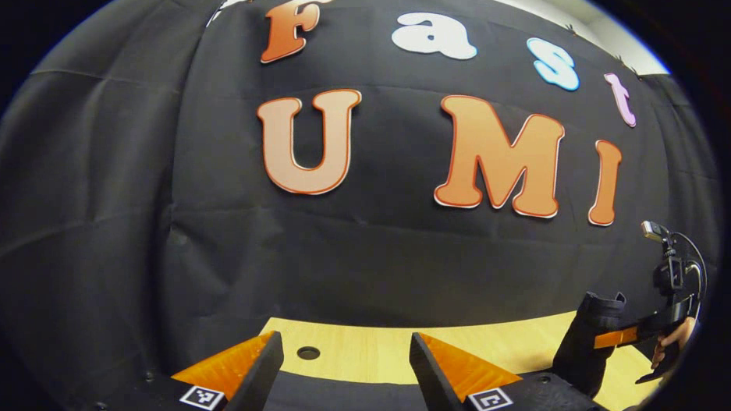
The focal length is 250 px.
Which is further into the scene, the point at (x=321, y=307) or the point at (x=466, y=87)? The point at (x=321, y=307).
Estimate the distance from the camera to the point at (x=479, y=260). 606 mm.
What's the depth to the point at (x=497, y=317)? 610 mm.
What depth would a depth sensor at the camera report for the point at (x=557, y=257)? 533 mm.
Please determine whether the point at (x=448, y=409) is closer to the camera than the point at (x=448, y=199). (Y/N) Y.
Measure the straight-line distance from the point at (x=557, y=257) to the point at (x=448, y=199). 382 mm.
